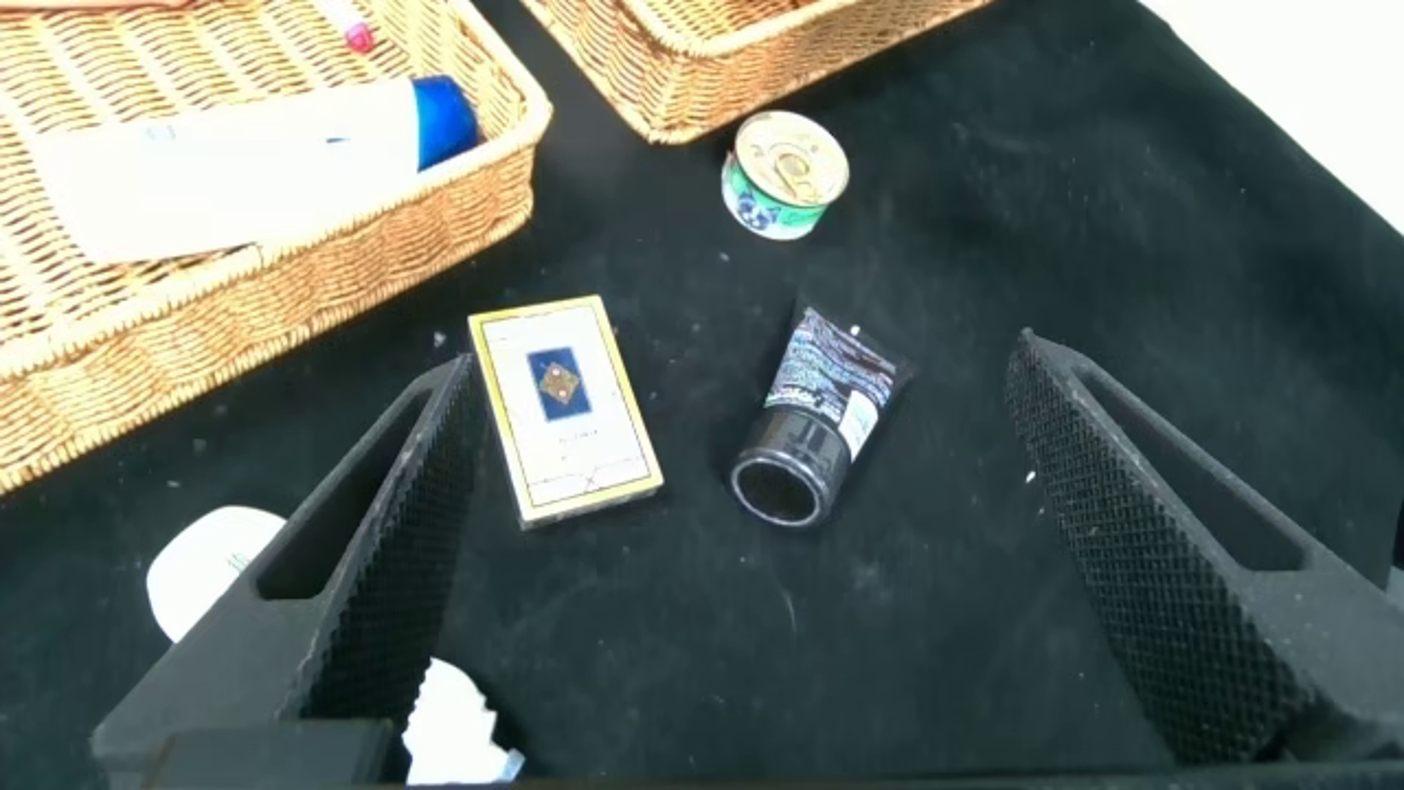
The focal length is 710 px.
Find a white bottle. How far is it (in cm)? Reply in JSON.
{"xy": [227, 176], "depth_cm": 28.4}
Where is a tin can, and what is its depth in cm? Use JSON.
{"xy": [786, 163], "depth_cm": 37.7}
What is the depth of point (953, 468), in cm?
36.7
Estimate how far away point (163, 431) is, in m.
0.28
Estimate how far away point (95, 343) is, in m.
0.23
